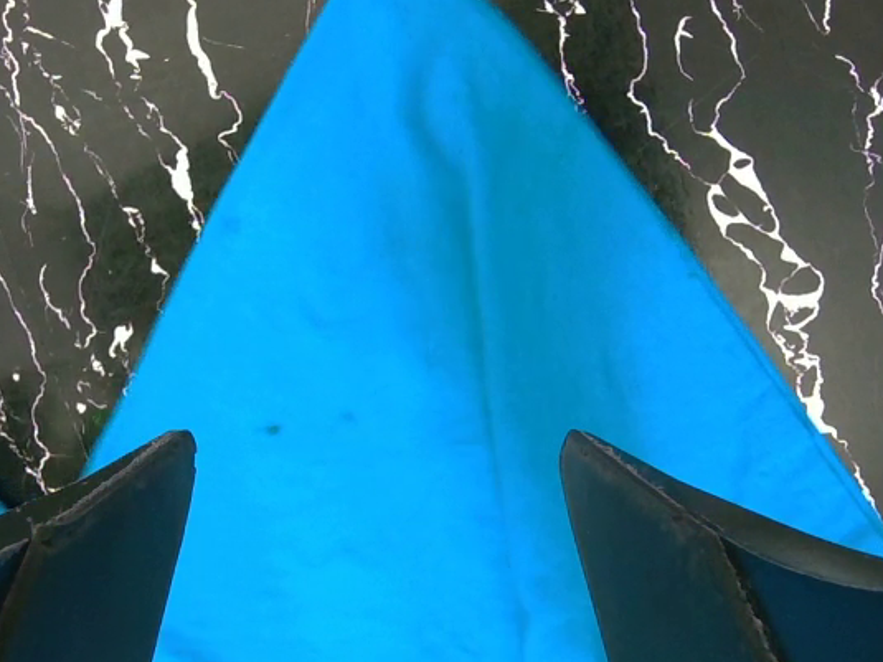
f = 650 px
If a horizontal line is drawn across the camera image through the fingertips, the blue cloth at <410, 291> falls above it.
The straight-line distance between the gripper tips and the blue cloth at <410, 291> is 196 millimeters.
